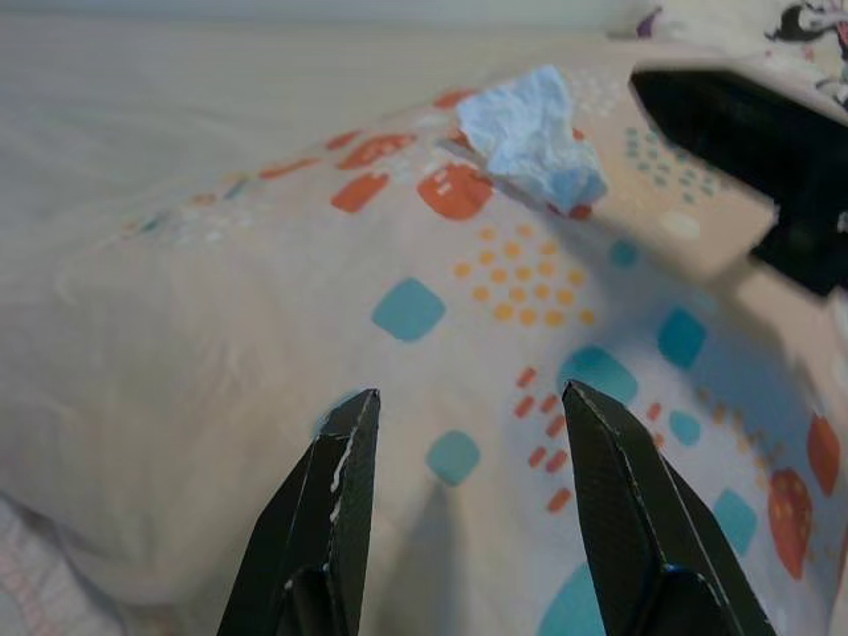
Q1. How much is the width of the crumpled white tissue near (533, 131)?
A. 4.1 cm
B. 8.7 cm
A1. A.

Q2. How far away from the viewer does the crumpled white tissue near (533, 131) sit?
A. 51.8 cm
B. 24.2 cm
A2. B.

